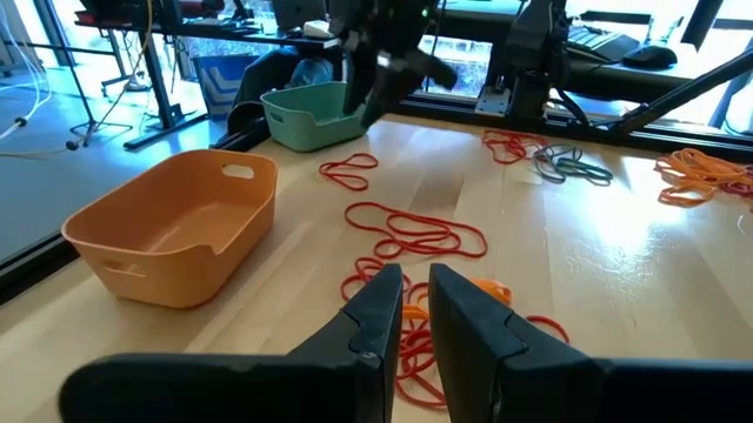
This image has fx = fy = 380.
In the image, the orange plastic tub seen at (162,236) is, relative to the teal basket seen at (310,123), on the left.
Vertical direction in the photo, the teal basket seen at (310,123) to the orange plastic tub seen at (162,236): down.
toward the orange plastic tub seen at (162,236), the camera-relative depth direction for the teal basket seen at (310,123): closer
